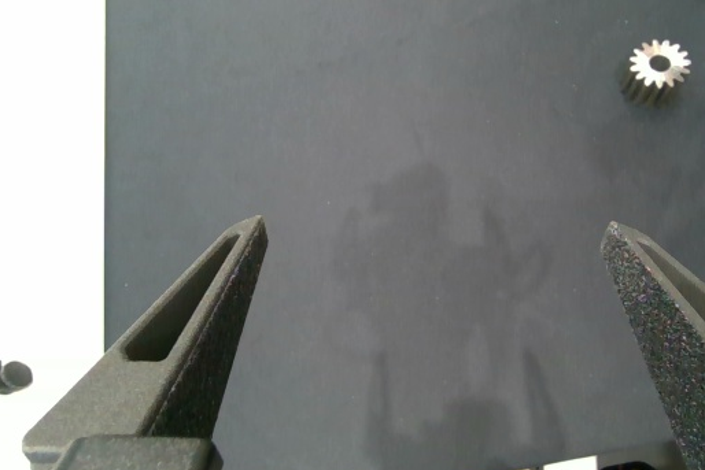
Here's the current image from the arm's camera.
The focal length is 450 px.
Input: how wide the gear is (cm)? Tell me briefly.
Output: Around 3.8 cm, I'd say.
